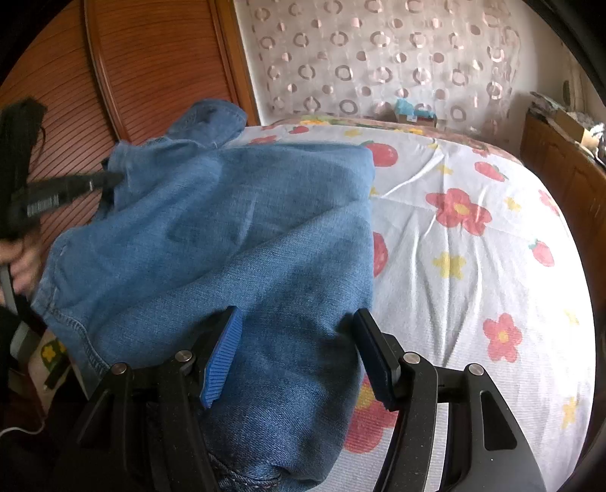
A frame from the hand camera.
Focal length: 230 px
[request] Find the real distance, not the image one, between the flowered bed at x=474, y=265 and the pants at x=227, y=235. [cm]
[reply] 17.3cm
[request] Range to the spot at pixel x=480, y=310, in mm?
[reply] 108mm
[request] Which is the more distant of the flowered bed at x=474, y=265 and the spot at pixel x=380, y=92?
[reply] the spot at pixel x=380, y=92
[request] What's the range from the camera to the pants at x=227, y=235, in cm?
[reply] 14.7cm
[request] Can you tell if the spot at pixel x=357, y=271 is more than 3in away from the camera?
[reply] yep
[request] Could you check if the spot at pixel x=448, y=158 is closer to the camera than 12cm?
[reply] nope
